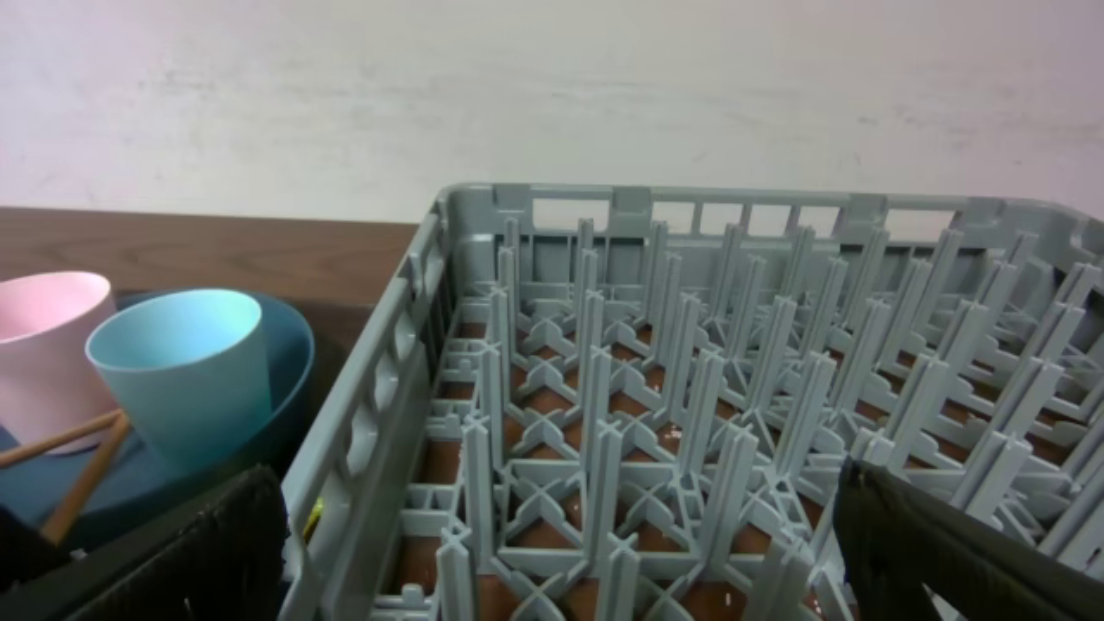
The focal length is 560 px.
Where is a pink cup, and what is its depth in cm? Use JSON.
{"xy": [56, 304], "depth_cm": 30.9}
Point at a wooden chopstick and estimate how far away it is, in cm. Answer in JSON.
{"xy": [71, 433], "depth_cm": 28.5}
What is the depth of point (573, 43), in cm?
51.1
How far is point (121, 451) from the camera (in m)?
0.310
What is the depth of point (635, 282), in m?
0.451
